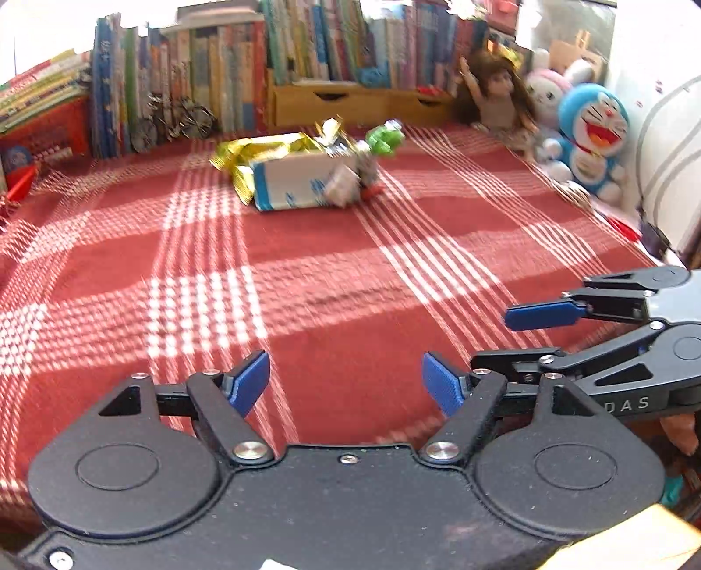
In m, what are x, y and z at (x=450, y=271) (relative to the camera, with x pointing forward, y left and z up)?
(0.291, -0.093, 0.005)

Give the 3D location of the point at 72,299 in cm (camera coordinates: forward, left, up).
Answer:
(21.1, 24.3, -2.0)

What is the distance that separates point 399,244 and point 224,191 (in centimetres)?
21.7

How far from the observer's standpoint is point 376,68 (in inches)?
24.95

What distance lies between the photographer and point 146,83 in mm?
455

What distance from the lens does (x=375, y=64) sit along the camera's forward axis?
63.0 centimetres

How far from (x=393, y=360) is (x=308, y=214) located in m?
0.193

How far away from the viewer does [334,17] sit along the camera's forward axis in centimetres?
54.5

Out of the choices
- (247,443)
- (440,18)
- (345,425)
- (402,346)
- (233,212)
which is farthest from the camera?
(440,18)

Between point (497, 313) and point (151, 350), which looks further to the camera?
point (497, 313)

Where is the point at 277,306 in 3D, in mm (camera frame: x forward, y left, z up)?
(238, 53, -22)

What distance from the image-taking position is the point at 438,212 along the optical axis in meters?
0.373

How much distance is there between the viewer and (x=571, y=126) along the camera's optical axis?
1.640 feet

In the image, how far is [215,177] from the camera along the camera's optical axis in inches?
15.65

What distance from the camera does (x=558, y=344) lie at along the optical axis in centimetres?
23.1

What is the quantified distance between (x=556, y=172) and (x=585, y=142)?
0.103 metres

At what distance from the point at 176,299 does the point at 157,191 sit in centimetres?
21.7

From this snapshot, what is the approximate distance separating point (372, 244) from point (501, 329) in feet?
0.472

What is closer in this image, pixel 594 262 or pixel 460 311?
pixel 460 311

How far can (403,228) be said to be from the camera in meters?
0.339

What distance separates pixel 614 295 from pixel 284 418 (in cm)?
22.2

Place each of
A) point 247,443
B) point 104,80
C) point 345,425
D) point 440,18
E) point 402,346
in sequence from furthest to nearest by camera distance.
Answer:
point 440,18 > point 104,80 > point 402,346 > point 345,425 > point 247,443

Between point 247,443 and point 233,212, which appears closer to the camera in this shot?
point 247,443
